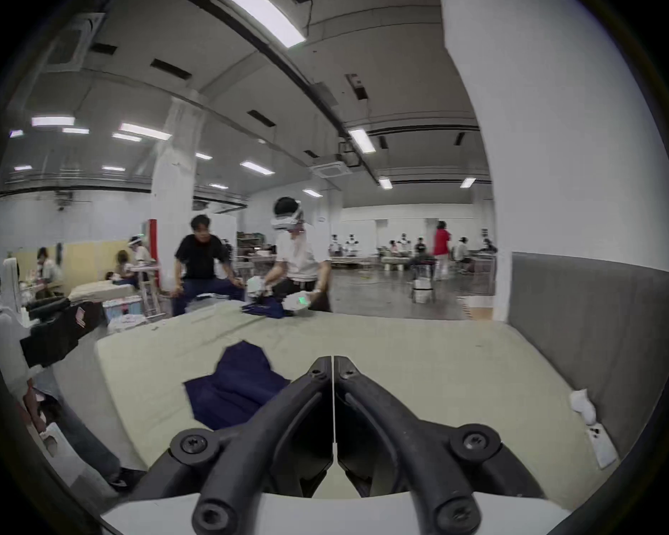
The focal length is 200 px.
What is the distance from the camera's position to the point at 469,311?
7.731 ft

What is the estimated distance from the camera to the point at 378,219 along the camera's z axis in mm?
8357

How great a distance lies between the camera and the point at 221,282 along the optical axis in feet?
6.343

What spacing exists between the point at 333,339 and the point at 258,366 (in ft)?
1.379

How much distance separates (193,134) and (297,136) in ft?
12.956

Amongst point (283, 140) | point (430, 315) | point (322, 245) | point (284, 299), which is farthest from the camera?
point (283, 140)

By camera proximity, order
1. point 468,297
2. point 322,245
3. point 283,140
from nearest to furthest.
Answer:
point 322,245 < point 468,297 < point 283,140

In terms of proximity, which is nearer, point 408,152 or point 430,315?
point 430,315

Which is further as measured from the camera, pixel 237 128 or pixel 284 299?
pixel 237 128

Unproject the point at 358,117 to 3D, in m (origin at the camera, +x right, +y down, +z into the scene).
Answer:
(0.780, -4.813, 5.340)

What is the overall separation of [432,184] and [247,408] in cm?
930.6

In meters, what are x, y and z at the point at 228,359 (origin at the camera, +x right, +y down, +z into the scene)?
(-0.279, 0.241, 0.452)

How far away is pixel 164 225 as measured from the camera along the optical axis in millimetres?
3382

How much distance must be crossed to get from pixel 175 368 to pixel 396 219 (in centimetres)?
859.3

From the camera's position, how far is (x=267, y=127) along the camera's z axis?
5733mm

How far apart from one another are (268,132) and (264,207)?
4211 millimetres

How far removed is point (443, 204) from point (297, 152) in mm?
6554

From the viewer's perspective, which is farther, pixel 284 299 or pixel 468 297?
pixel 468 297

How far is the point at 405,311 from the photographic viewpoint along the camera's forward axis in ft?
8.910

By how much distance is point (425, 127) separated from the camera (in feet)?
12.060

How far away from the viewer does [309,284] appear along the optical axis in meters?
1.584

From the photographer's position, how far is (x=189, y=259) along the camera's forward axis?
171.9 centimetres

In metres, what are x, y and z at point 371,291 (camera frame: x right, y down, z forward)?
(0.753, 0.496, 4.096)
